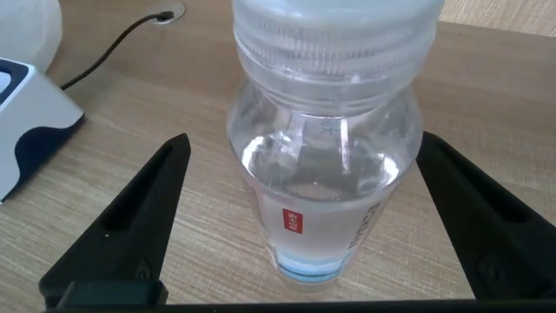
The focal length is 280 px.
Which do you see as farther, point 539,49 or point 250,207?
point 539,49

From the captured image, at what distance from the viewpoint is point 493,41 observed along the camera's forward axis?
288mm

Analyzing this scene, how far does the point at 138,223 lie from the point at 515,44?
37.2 cm

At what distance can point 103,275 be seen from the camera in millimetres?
62

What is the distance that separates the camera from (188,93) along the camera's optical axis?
29.5 cm

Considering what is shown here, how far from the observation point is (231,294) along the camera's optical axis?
192mm

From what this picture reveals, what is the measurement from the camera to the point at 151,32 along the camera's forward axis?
0.361 m

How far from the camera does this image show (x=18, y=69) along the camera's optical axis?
0.238m

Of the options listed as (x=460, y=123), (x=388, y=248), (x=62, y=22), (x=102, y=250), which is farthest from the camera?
(x=62, y=22)

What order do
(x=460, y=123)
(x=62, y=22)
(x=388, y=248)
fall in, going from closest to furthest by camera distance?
(x=388, y=248) → (x=460, y=123) → (x=62, y=22)

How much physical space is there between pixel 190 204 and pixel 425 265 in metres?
0.178

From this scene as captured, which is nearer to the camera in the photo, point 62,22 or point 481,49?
point 481,49

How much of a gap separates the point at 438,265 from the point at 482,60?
211 mm

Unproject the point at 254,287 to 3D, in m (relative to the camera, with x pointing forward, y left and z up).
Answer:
(0.193, 0.013, -0.091)

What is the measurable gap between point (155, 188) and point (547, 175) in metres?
0.278

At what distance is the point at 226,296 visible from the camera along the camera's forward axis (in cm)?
19.2

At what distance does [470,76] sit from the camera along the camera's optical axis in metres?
0.269

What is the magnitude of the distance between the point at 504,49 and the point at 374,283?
26.9cm

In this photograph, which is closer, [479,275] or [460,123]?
[479,275]

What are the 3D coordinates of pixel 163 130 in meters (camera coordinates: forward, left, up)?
(0.273, 0.107, 0.022)

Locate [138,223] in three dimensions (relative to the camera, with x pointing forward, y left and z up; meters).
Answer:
(0.076, 0.037, -0.019)

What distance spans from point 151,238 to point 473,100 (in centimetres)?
28.7

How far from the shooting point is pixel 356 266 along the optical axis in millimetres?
195
